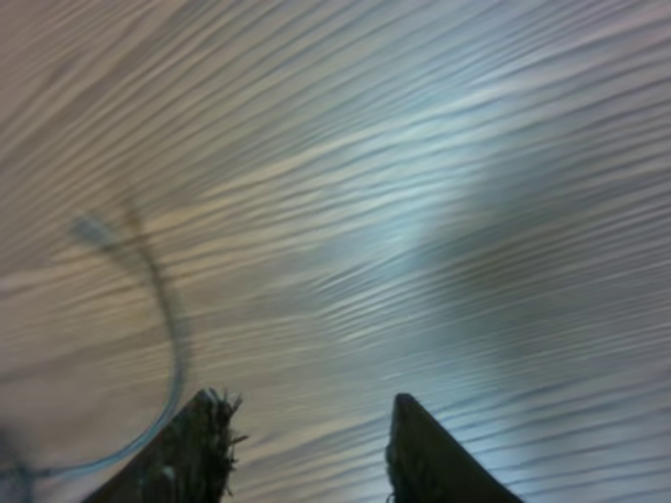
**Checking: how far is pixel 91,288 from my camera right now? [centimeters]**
The camera is 32 cm from pixel 91,288.

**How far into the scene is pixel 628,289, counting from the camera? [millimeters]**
About 231 mm from the camera.

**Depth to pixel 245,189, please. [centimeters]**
28 cm from the camera.

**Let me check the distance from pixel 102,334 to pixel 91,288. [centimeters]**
Looks like 4 cm.

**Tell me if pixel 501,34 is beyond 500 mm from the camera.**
No.

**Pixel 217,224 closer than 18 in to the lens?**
Yes.

